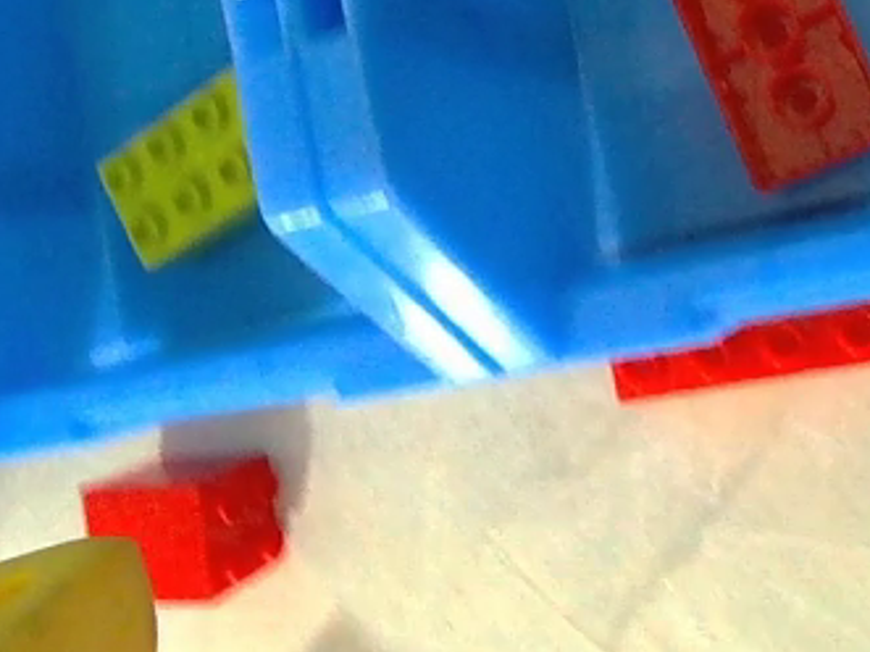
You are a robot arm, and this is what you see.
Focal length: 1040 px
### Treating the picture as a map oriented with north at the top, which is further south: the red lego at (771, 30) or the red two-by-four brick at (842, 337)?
the red two-by-four brick

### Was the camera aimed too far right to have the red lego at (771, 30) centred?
no

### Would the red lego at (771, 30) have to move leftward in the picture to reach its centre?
yes

